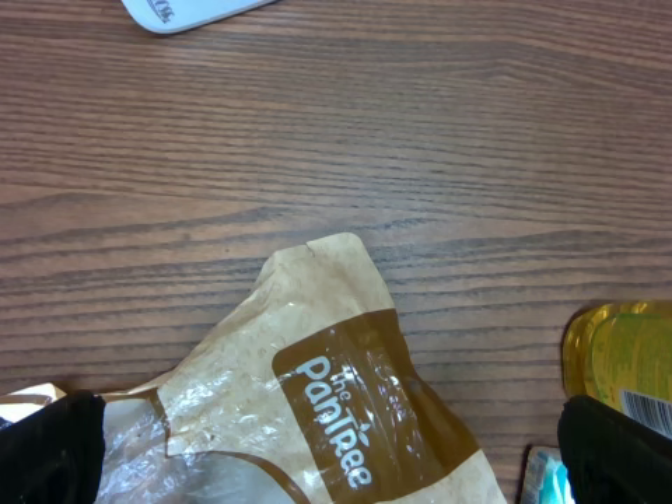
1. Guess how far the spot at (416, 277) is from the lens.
approx. 0.230 m
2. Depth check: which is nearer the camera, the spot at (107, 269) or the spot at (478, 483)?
the spot at (478, 483)
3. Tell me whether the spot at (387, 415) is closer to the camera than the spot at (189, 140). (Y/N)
Y
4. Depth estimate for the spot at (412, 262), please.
approx. 0.231 m
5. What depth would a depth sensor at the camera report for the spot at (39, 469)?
approx. 0.073 m
